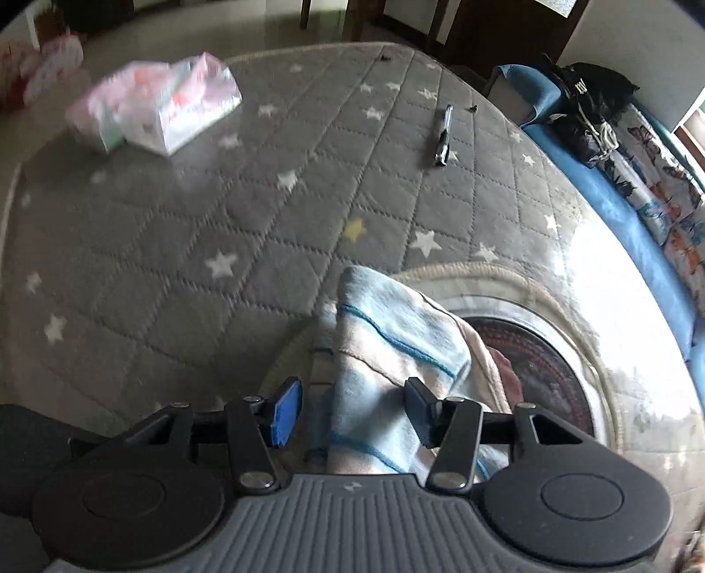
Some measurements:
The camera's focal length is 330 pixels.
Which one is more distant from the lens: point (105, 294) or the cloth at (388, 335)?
Farther: point (105, 294)
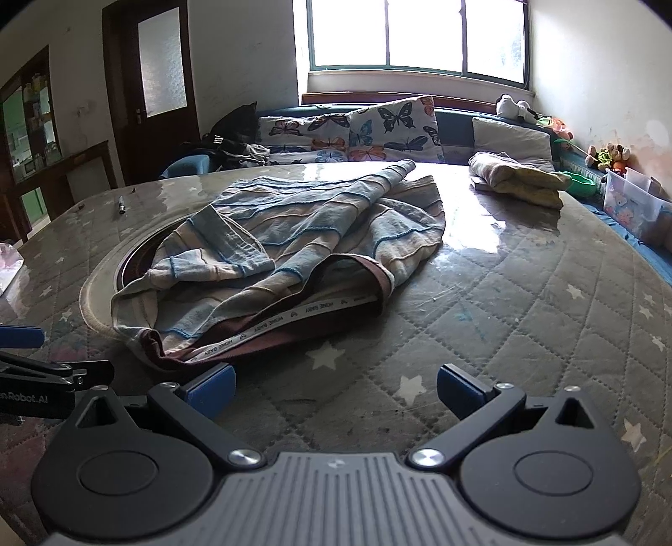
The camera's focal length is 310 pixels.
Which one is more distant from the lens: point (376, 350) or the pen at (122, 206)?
Farther: the pen at (122, 206)
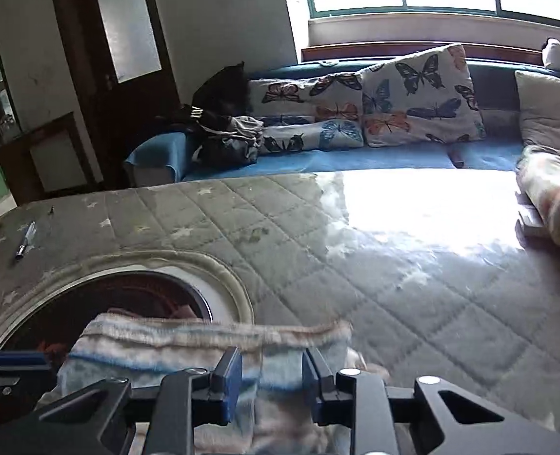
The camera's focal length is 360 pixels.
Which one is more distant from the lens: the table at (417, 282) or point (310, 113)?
Farther: point (310, 113)
